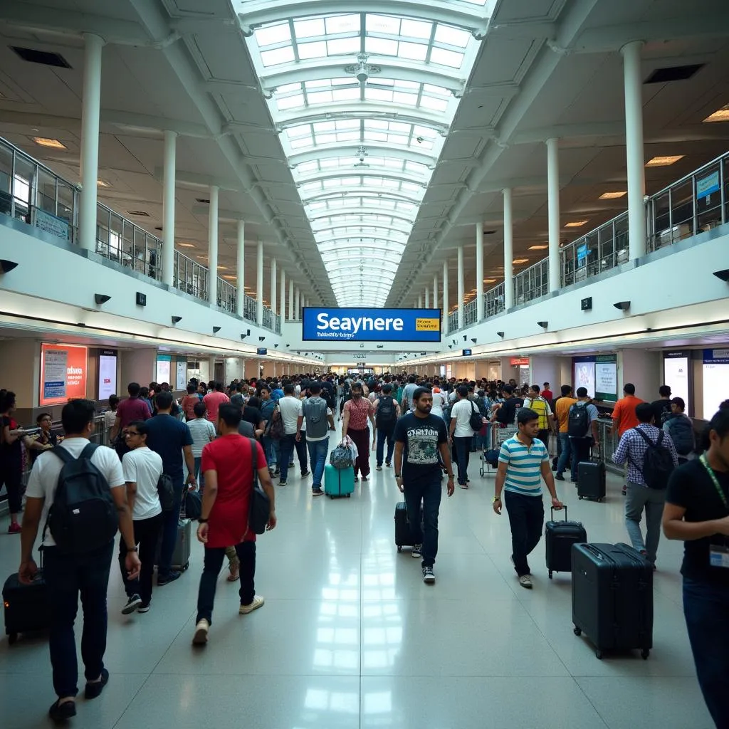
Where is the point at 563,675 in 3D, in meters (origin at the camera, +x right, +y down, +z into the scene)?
(1.27, 1.99, 3.20)

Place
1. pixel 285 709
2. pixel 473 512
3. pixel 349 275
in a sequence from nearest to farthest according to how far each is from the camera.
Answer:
pixel 285 709 → pixel 473 512 → pixel 349 275

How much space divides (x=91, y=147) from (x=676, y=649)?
11311 mm

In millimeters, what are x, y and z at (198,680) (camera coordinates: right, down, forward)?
(-1033, 1970, 3121)

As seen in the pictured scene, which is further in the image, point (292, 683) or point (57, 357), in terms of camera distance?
point (57, 357)

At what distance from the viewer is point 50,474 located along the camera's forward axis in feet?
9.31

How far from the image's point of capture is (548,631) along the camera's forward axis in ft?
12.4

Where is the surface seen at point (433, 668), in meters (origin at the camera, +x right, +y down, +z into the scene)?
(0.45, 1.99, 3.28)

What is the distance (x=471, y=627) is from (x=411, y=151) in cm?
1543

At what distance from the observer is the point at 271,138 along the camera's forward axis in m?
14.4

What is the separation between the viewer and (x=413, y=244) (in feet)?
88.4

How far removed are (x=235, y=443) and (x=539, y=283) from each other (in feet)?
44.5

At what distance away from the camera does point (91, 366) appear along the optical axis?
517 inches

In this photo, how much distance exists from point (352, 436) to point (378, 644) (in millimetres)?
5163

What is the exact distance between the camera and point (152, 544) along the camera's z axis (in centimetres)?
413

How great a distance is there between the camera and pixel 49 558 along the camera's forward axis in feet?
9.17

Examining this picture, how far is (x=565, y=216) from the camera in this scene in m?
21.8

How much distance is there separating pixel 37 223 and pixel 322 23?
7436mm

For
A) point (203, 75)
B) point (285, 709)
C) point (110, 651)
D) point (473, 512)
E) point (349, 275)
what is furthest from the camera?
point (349, 275)

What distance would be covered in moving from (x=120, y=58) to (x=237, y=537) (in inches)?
422

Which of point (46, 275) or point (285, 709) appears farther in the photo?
point (46, 275)

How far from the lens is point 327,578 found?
474cm
